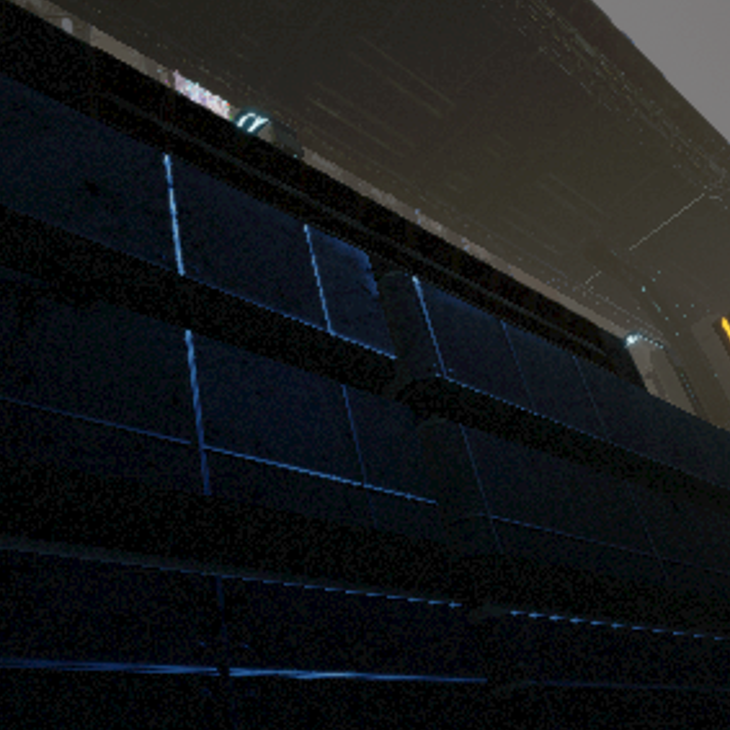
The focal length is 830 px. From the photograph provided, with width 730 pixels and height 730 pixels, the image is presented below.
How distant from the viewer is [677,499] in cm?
526

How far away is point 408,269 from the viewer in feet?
19.7

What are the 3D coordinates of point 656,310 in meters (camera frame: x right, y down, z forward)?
(7.82, -1.39, 22.44)

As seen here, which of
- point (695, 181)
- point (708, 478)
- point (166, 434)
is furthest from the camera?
point (695, 181)

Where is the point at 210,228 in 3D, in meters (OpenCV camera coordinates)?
(-0.64, -0.55, 3.43)

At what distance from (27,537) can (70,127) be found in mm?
1696

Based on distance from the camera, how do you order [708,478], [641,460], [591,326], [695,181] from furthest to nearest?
[695,181], [591,326], [708,478], [641,460]

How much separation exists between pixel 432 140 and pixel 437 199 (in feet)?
6.10

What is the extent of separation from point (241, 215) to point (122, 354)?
1165 millimetres

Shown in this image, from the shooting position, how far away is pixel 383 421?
3490 mm

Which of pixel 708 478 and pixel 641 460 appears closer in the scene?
pixel 641 460

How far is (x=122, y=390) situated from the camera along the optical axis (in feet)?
8.53

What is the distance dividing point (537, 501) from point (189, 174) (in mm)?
2210

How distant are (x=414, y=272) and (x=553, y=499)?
7.92ft

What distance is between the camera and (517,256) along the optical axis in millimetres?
22864

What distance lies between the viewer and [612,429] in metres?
5.17

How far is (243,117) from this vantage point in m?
11.9

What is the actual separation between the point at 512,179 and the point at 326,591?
18345mm

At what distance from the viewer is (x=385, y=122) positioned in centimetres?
1789

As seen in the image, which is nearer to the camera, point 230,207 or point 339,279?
point 230,207

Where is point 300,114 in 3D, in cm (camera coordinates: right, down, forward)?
(-134, -508, 1744)

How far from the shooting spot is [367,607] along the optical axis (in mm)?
2784
